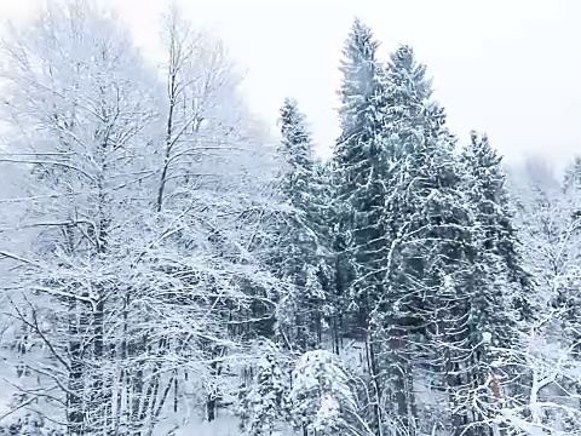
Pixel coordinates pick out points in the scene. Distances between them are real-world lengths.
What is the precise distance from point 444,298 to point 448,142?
5449 millimetres

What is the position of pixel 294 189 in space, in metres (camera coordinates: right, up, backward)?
(0.18, 1.12, -20.04)

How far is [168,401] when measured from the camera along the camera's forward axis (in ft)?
29.5

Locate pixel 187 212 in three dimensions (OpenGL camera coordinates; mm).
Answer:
(-1652, 87, -8198)

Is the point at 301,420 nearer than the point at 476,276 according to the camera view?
Yes

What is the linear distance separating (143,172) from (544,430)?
7.79m

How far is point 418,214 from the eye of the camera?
50.6 feet

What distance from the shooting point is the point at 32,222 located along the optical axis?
25.3ft

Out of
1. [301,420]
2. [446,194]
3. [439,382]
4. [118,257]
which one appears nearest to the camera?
[118,257]

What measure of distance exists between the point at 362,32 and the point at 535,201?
68.3 ft

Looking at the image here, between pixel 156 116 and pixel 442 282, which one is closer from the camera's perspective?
pixel 156 116

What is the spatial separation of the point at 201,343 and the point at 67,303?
2.13 meters

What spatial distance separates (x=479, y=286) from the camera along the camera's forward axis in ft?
50.9

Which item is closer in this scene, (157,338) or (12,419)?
(157,338)

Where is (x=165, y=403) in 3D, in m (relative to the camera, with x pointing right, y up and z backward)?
(-2.10, -3.13, -8.63)

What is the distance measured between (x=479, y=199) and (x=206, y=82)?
44.0 ft

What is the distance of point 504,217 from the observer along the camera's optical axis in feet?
65.0

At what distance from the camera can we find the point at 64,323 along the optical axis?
7745mm

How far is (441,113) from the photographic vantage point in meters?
21.0

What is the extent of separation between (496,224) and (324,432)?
11.9m

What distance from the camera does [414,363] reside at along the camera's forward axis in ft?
59.1

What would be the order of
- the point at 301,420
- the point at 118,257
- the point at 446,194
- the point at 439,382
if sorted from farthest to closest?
the point at 439,382 → the point at 446,194 → the point at 301,420 → the point at 118,257

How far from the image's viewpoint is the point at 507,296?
1638cm
